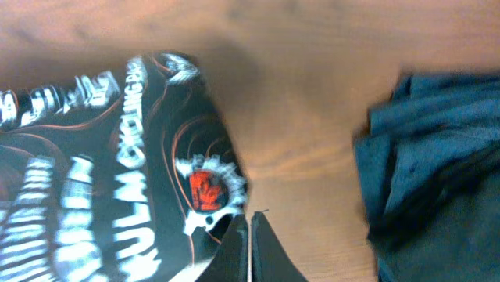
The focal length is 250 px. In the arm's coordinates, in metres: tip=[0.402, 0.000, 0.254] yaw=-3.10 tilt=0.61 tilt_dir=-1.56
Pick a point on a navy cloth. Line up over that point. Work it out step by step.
Navy cloth: pixel (437, 172)
Going straight down, the gripper lands at: (244, 199)
Offset right in the picture ≈ 0.242 m
Offset up in the picture ≈ 0.035 m
Picture right, in the arm's axes = (cos(yaw), sin(yaw)) = (cos(-3.10), sin(-3.10)) = (-0.999, -0.042)
Picture up, in the arm's axes = (-sin(yaw), cos(yaw)) = (0.042, -0.999)
Move = offset right × picture right + offset up × picture up = 0.242 × (-0.999, -0.042) + 0.035 × (0.042, -0.999) = (-0.240, -0.045) m
Target = tip + move = (0.402, 0.000) + (-0.240, -0.045) = (0.162, -0.045) m
Length of the move = √((-0.240)² + (-0.045)²) = 0.244 m
Lined up already (within 0.02 m)? 0.244 ≥ 0.02, so no
